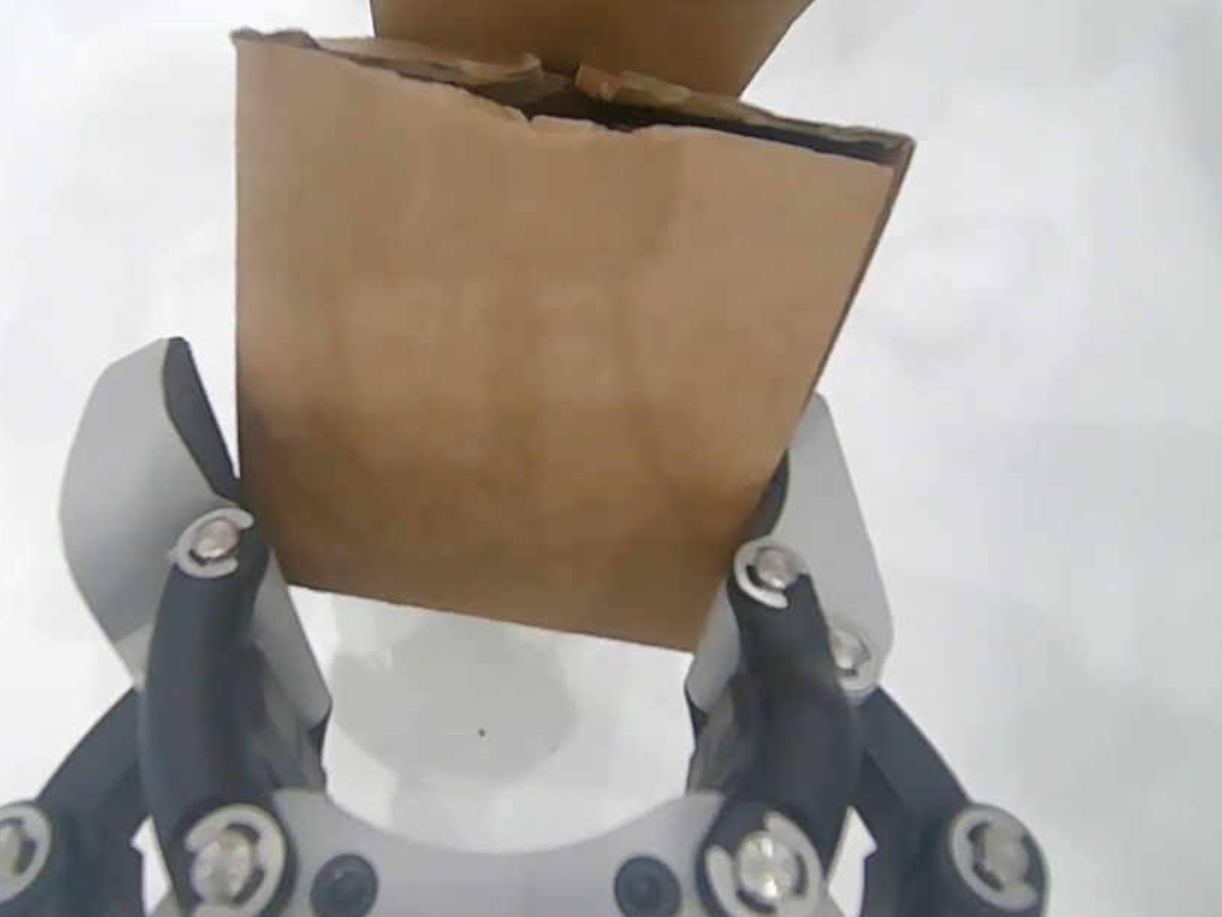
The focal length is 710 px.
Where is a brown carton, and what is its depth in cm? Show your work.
Location: (545, 288)
Endpoints: (238, 103), (880, 228)
Size in pixels = sqrt((880 - 238)**2 + (228 - 103)**2) = 654 px
Physical size ~ 7.7 cm
Depth = focal length * physical size / size in pixels = 710 * 7.7 / 654 = 8.4 cm
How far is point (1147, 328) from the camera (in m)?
0.204
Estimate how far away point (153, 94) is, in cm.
23.0
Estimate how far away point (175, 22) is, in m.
0.238
